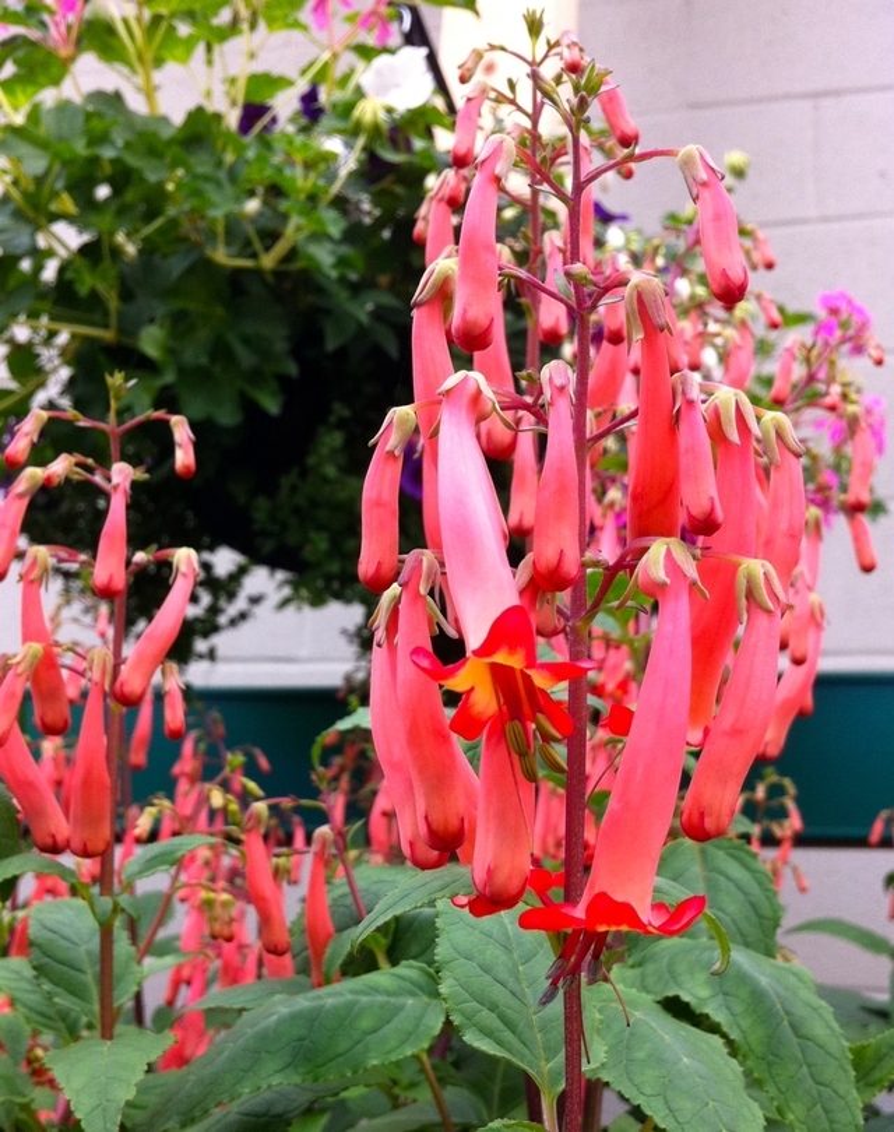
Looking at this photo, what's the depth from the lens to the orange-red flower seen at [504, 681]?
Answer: 20.9 centimeters.
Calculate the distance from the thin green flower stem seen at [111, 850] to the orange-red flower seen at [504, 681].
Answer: 13.2 centimeters.
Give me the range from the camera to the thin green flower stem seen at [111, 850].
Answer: 31.6 centimeters.
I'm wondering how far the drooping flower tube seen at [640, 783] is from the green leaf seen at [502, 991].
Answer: 6.2 centimeters.
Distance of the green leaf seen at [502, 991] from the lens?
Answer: 25.9 centimeters.
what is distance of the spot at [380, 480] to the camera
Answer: 22.8 centimeters.
